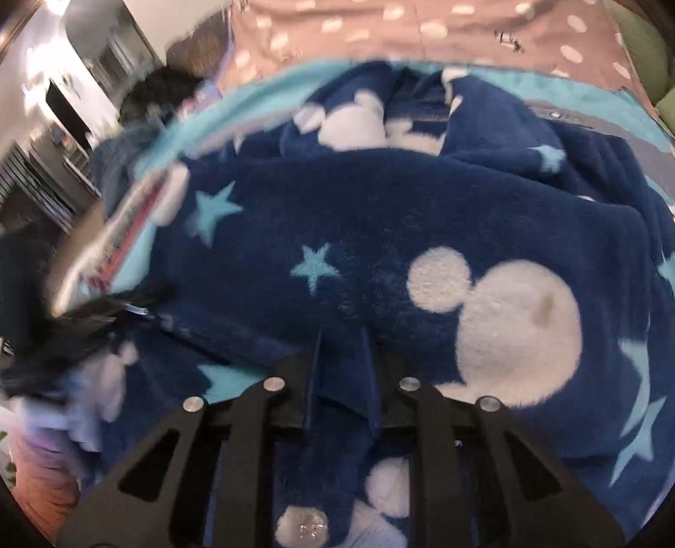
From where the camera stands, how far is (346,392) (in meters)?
0.10

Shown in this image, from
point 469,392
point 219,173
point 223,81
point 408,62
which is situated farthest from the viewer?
point 223,81

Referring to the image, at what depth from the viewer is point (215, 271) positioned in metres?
0.16

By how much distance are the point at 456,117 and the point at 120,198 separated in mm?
922

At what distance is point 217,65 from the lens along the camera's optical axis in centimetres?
72.9

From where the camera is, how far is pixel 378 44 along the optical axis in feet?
1.40

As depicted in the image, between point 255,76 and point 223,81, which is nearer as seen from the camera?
point 255,76

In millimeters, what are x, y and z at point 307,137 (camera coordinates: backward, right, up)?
(-176, -22, 100)

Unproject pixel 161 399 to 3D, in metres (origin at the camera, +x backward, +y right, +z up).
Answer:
(-0.127, -0.112, -0.081)

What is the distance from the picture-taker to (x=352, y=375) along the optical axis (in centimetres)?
10.3

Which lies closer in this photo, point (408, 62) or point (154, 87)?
point (408, 62)

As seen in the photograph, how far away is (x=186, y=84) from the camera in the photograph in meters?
0.74

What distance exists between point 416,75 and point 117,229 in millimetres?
563

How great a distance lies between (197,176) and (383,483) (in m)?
0.25

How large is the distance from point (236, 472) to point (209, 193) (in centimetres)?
19.6

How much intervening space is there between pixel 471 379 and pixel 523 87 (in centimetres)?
53.9

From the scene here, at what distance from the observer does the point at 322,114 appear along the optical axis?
18.2cm

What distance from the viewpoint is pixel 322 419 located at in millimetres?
99

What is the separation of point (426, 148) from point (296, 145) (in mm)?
96

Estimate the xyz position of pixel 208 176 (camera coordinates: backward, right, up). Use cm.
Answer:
(-19.4, -11.0, 8.2)

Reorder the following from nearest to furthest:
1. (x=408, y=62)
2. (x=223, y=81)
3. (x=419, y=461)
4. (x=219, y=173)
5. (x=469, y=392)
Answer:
1. (x=419, y=461)
2. (x=469, y=392)
3. (x=219, y=173)
4. (x=408, y=62)
5. (x=223, y=81)

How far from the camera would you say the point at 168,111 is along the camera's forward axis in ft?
2.34

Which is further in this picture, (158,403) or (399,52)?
(399,52)
